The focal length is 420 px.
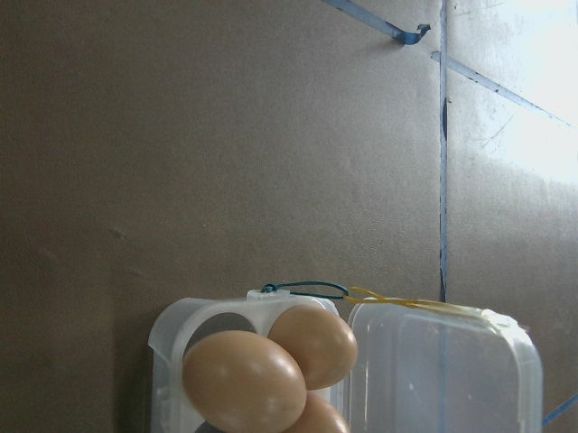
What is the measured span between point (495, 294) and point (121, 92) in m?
0.416

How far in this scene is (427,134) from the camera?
14.64 inches

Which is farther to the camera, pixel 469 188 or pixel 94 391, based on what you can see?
pixel 469 188

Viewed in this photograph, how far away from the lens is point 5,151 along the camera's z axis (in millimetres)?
169

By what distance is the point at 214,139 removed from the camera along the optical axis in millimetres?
232

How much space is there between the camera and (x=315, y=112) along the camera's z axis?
28.3 cm

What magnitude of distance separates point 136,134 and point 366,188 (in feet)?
0.570

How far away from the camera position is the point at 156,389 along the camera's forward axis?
0.662 feet

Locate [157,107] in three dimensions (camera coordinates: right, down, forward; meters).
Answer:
(-0.066, -0.056, 0.211)

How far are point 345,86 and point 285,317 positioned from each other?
175 millimetres

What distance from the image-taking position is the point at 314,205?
0.921ft

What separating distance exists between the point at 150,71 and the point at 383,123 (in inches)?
7.39

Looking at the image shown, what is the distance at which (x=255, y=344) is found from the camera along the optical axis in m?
0.182

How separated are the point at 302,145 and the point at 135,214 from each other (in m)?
0.119

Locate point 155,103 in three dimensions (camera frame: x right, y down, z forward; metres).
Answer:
(-0.067, -0.058, 0.211)

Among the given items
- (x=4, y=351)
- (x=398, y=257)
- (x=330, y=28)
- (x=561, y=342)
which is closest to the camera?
(x=4, y=351)

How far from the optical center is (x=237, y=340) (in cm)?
18.2

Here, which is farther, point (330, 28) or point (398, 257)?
point (398, 257)

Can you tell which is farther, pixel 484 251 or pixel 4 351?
pixel 484 251

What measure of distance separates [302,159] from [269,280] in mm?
81

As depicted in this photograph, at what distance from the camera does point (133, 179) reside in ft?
0.665

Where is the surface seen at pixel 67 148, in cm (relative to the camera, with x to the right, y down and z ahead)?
(-9.8, -3.1, 18.4)

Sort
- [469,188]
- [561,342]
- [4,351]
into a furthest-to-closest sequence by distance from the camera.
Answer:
[561,342]
[469,188]
[4,351]
